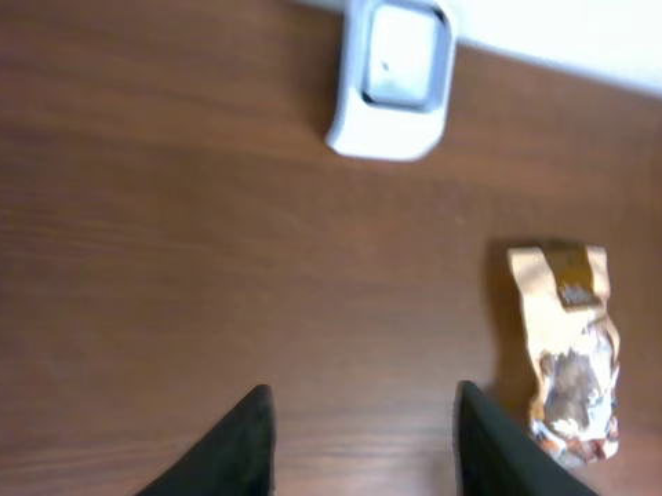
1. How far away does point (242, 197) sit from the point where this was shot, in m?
Point (242, 197) appears at a camera distance of 0.397 metres.
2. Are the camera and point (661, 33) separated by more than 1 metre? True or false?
False
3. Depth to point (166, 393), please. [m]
Point (166, 393) appears at a camera distance of 0.370 metres.
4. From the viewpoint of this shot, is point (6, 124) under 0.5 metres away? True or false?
True
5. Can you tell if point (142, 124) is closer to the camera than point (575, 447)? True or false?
True
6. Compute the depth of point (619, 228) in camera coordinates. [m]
The range from the camera to point (619, 228) is 0.513 metres.
